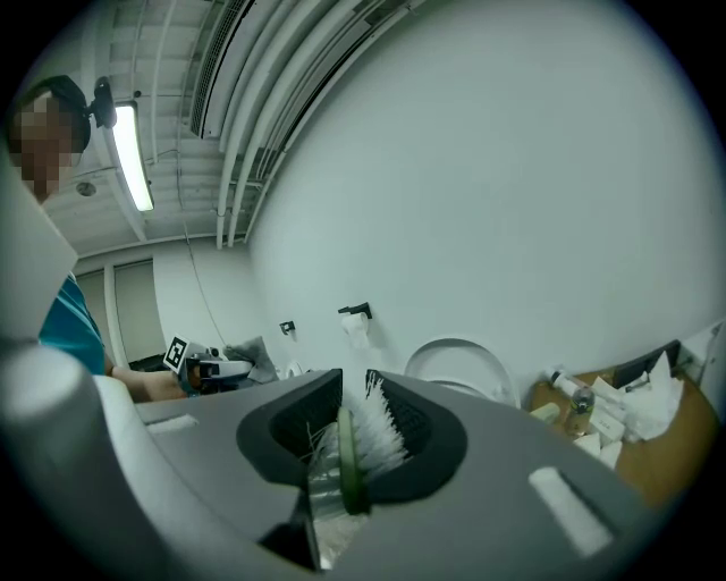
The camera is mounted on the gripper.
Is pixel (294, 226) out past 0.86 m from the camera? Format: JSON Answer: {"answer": true}
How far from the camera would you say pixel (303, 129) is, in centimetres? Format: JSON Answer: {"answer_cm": 107.2}
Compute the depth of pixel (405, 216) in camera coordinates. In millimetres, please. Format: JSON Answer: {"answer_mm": 696}
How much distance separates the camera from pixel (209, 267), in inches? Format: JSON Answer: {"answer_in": 83.8}
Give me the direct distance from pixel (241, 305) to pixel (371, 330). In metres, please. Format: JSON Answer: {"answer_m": 2.341}
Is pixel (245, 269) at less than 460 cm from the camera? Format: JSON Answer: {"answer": true}
